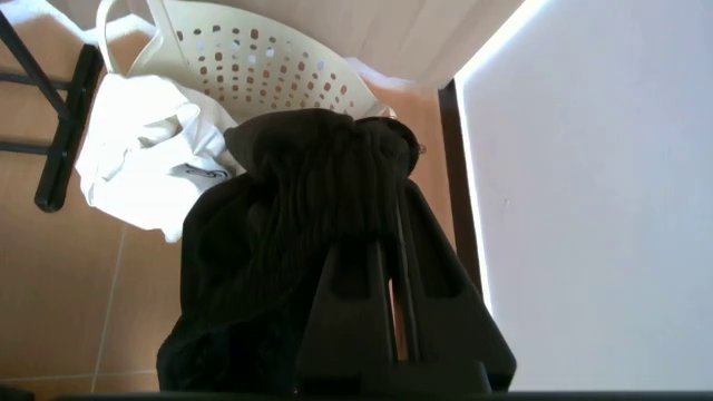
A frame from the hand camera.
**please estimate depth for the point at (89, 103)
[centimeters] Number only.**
82.2

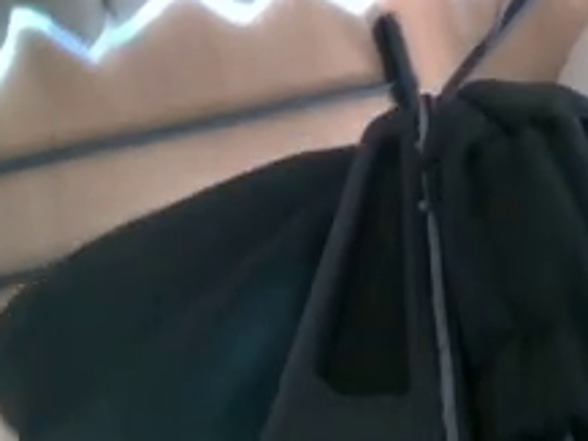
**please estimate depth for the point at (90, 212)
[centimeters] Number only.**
135.9

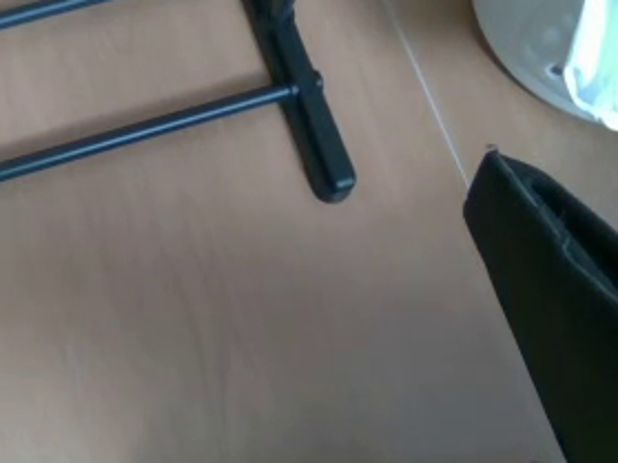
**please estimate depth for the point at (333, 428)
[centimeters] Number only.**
73.2

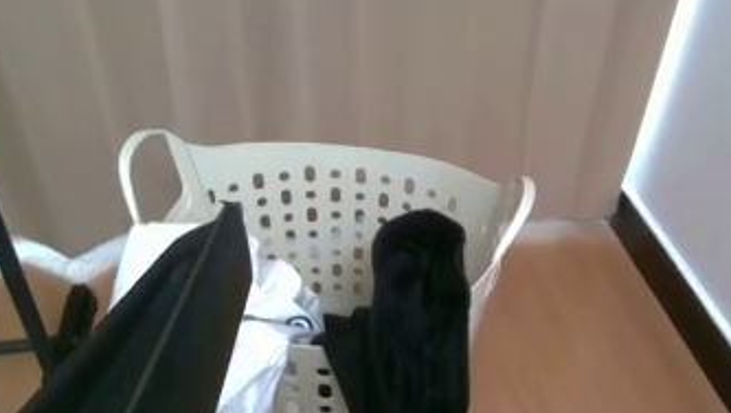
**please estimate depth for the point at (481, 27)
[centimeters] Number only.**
111.2

